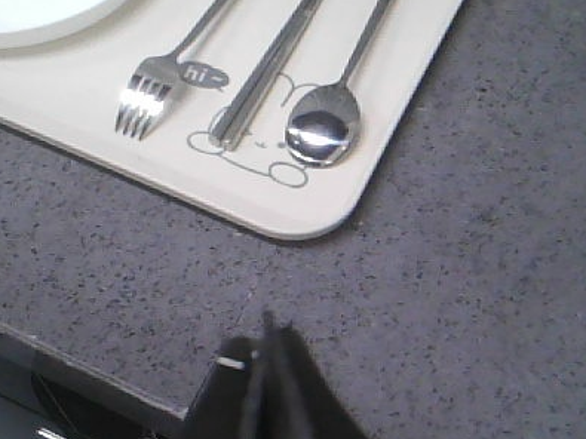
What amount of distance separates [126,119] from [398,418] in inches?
7.94

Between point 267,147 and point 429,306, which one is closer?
point 429,306

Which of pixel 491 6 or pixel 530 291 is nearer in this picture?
pixel 530 291

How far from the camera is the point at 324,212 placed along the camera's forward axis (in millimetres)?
355

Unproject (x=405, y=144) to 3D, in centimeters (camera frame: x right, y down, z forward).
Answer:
(5.9, -3.9, 38.5)

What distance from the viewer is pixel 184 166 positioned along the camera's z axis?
1.208ft

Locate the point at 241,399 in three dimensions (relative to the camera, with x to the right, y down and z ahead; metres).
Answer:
(-0.006, 0.022, 0.092)

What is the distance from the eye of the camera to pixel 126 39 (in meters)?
0.419

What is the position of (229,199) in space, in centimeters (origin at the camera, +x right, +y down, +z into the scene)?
(-3.1, -1.0, 35.8)

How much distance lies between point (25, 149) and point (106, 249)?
79 millimetres

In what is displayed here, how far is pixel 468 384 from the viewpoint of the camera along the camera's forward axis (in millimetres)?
312

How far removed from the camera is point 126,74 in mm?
403

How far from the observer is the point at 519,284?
1.118 ft

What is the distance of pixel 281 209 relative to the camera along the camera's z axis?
35.6cm

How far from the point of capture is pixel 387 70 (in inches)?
16.26

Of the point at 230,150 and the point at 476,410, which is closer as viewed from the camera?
the point at 476,410

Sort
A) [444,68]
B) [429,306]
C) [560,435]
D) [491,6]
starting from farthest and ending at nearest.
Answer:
[491,6] > [444,68] > [429,306] > [560,435]

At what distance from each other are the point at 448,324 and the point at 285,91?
0.512 feet

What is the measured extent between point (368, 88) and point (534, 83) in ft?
0.305

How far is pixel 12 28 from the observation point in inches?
16.35

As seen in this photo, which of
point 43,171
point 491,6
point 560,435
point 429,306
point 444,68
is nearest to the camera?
point 560,435

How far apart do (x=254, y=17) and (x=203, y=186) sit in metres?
0.130

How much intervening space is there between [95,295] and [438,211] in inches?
6.61
